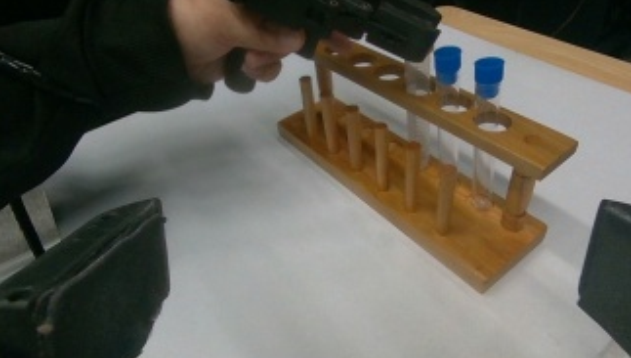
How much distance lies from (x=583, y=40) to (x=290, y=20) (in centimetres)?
153.5

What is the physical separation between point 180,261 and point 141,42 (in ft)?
0.503

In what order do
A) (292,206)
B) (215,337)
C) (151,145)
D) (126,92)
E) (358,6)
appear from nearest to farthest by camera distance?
(358,6), (215,337), (126,92), (292,206), (151,145)

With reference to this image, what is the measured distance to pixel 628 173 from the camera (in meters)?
0.327

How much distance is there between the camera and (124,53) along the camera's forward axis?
0.904 feet

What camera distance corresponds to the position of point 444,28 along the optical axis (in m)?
0.560

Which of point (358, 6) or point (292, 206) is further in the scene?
point (292, 206)

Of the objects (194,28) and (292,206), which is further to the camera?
(292,206)

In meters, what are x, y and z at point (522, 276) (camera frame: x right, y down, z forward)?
(0.135, 0.064, 0.270)

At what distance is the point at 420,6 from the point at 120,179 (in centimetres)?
30.2

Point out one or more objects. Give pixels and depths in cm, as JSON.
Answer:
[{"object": "rack", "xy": [463, 235], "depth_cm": 28.1}]

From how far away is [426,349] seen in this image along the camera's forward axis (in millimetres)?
242

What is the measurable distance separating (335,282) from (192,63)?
17.6cm

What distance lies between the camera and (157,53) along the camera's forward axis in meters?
0.277

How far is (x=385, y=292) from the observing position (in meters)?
0.274

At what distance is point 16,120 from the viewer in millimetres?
282

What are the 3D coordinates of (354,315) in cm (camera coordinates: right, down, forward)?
(2.5, 8.6, 26.5)

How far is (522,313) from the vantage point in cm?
25.1
